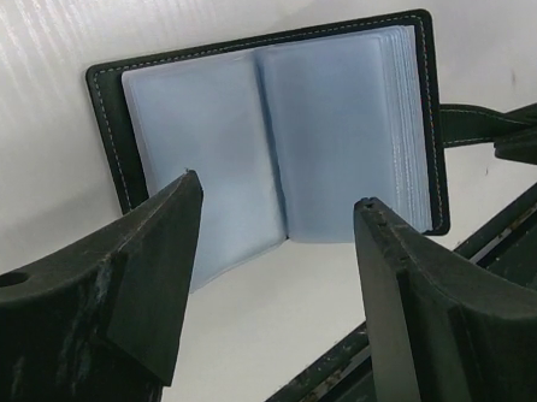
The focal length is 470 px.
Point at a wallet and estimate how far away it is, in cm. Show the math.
Location: (299, 124)
Opposite edges: (114, 182), (438, 124)
Span in pixels = √((438 − 114)² + (182 − 124)²) = 329 px
True span ≈ 13.9 cm
Depth = focal length × true span ÷ span in pixels = 470 × 13.9 ÷ 329 = 19.9 cm
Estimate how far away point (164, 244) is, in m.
0.112
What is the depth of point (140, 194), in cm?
19.6
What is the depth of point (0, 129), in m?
0.172
